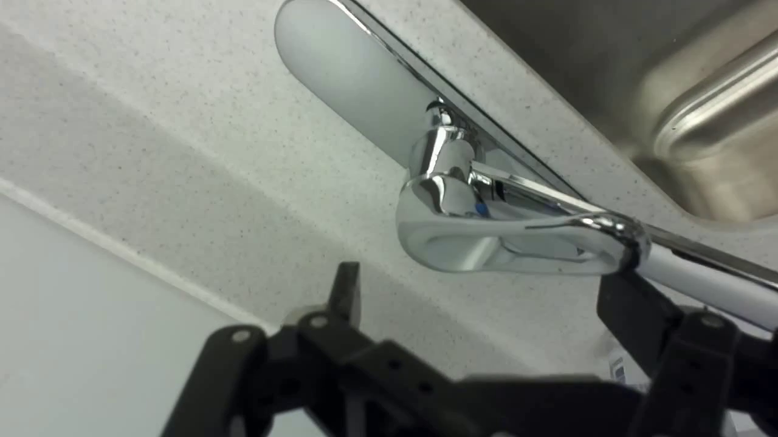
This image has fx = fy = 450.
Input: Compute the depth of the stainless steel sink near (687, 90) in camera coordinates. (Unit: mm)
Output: around 376 millimeters
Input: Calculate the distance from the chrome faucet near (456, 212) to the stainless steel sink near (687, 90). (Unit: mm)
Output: around 288 millimeters
